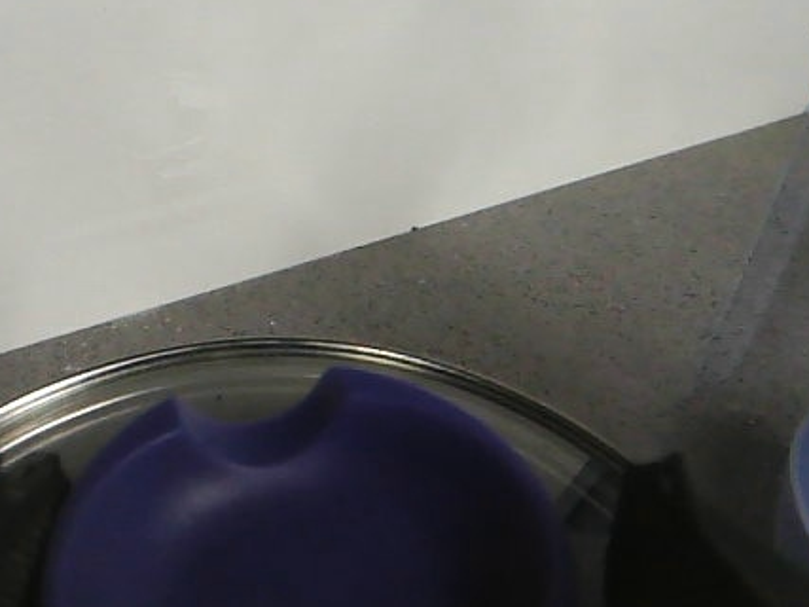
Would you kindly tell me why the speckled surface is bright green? The speckled surface is actually greyish-brown, not bright green.
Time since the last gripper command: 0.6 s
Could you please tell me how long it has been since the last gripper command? It has been 0.6 s since the last gripper command.
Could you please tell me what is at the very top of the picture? It is a plain, whitish flat surface, possibly a wall.
The distance from the gripper fingertips to the point @ [313, 583] is what, in mm? 13
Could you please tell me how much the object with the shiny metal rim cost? Sorry, the photo can't tell.
